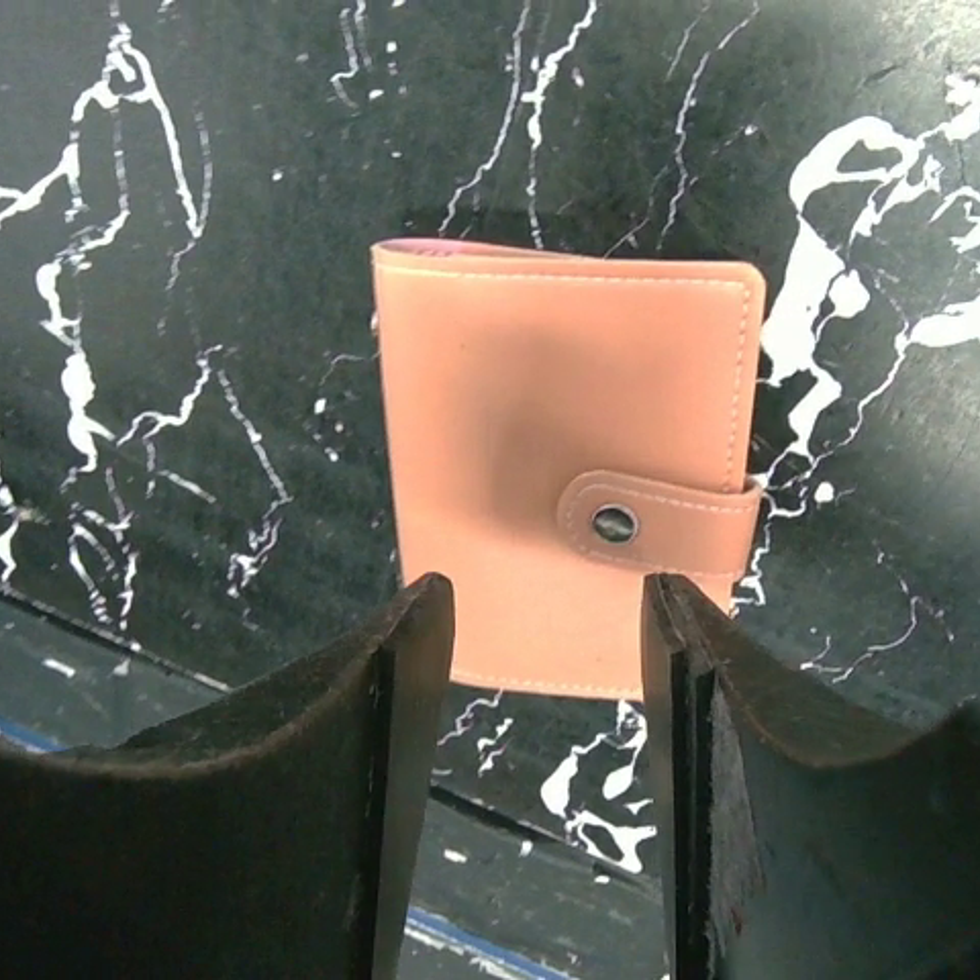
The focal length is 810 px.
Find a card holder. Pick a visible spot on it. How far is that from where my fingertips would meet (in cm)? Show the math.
Where the fingertips would meet: at (545, 588), depth ≈ 14.9 cm
Card holder: at (568, 393), depth ≈ 15.8 cm
Ahead = object depth − fingertip depth = 15.8 − 14.9 = 0.9 cm
Right of the fingertips ≈ 0.4 cm
Down from the fingertips ≈ -3.7 cm
Distance = √(ahead² + right² + down²) = √(0.9² + 0.4² + (-3.7)²) = 3.8 cm
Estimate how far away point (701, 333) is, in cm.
14.9
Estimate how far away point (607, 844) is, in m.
0.248
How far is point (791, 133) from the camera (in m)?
0.144
